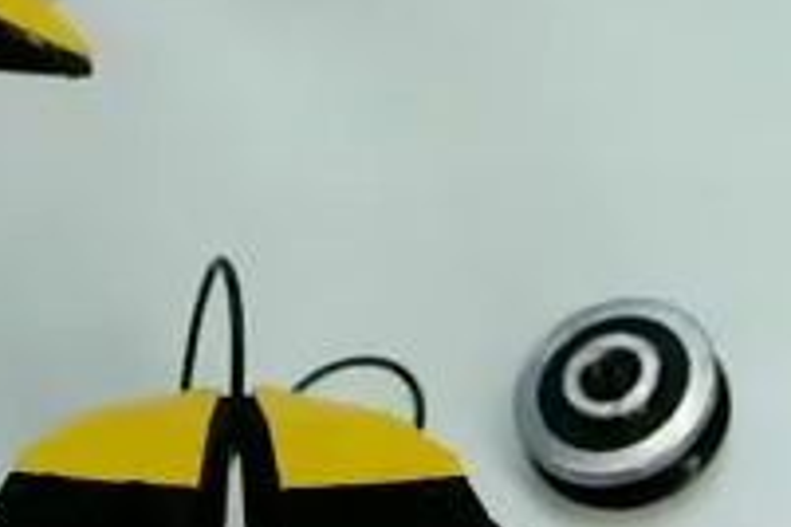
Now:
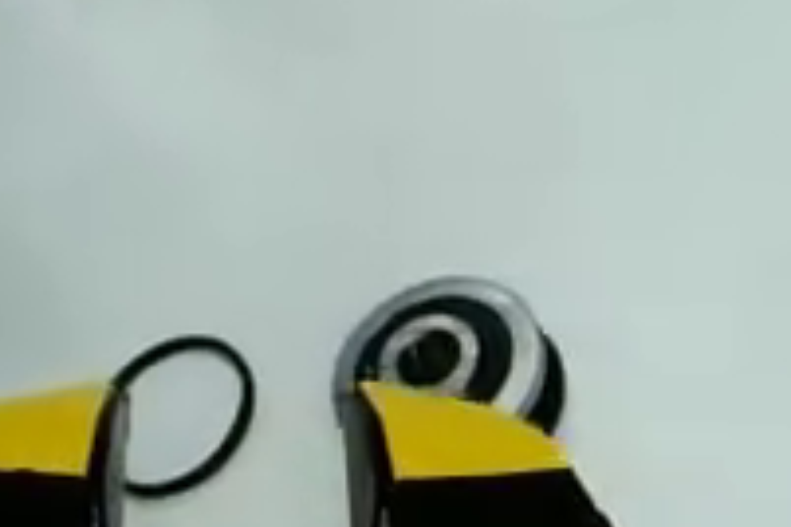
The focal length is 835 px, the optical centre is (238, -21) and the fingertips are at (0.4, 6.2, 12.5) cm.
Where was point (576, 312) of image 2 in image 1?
[737, 337]
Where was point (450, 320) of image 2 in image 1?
[633, 339]
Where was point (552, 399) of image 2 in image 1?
[719, 423]
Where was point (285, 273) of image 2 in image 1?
[448, 293]
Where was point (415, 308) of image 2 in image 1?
[597, 326]
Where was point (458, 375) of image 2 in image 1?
[636, 394]
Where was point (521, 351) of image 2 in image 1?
[696, 373]
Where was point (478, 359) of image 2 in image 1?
[657, 379]
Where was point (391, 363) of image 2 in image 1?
[574, 381]
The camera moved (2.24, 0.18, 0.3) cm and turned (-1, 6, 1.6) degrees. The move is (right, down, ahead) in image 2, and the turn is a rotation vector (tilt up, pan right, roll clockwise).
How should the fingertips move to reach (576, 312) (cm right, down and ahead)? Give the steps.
Same point in image 1: (737, 337)
Lens distortion: too large to triangulate
Depth ≈ 15.4 cm
Right of the camera ≈ 7.0 cm
Down from the camera ≈ 7.0 cm
Offset = (right, down, depth) − fingertips = (7.0, 7.0, 15.4) − (0.4, 6.2, 12.5) = (6.6, 0.8, 2.9) cm
Would the fingertips close on that exact spot? no
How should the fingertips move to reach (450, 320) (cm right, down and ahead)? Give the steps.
Same point in image 1: (633, 339)
Lens distortion: too large to triangulate
Depth ≈ 14.7 cm
Right of the camera ≈ 4.1 cm
Down from the camera ≈ 6.5 cm
Offset = (right, down, depth) − fingertips = (4.1, 6.5, 14.7) − (0.4, 6.2, 12.5) = (3.7, 0.3, 2.2) cm
Would the fingertips close on that exact spot? no
